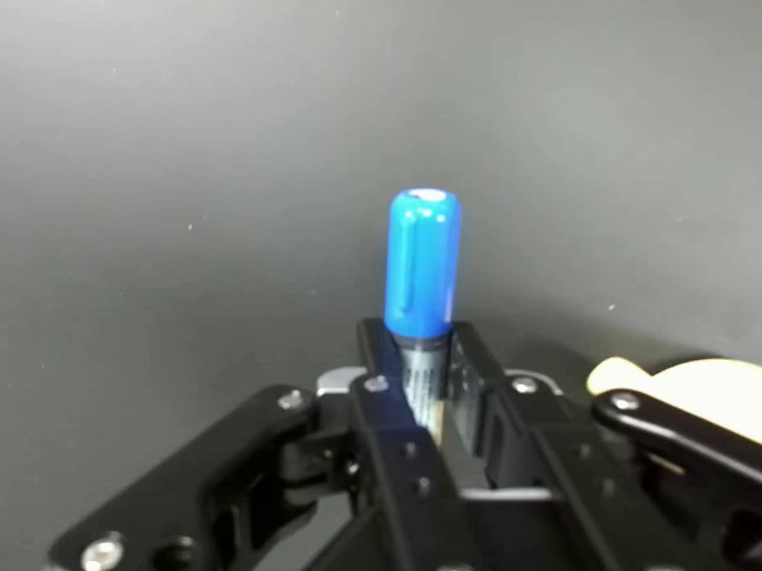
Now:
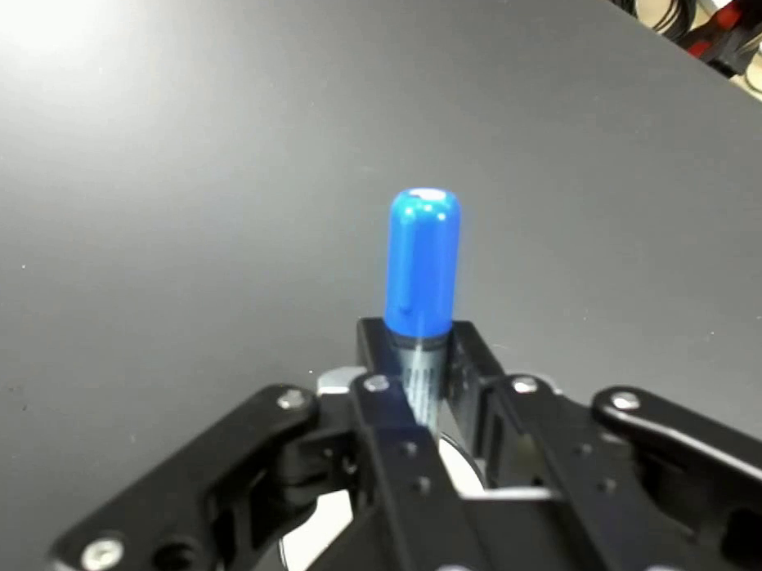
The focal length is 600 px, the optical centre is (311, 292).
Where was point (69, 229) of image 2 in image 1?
[242, 162]
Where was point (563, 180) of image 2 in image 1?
out of view
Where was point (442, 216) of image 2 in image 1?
moved
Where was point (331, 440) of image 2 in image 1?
on the gripper
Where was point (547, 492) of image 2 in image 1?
on the gripper
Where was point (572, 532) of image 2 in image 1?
on the gripper
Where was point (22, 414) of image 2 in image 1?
hidden
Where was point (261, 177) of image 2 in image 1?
[510, 27]
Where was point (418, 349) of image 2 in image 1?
moved
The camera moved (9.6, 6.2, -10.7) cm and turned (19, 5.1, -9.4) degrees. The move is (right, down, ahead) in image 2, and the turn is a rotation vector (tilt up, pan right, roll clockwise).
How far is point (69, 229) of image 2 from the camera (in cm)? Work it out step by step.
Same point in image 1: (242, 162)
Lens distortion: small
Without the rotation = (242, 162) rotated by (-19, -5.1, 9.4) degrees = (195, 348)
Shift in x = 195 - 69 = 126 px
Pixels from centre = 195 - 311 = -116 px
Depth = (focal length * move right - pixels from centre * move ahead) / shift = (600 * 9.6 - (-116) * (-10.7)) / 126 = (5760 - 1241.2) / 126 = 4518.8 / 126 = 35.9 cm
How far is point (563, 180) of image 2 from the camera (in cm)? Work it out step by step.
Same point in image 1: out of view, so can't triangulate
Depth ~ 37.4 cm
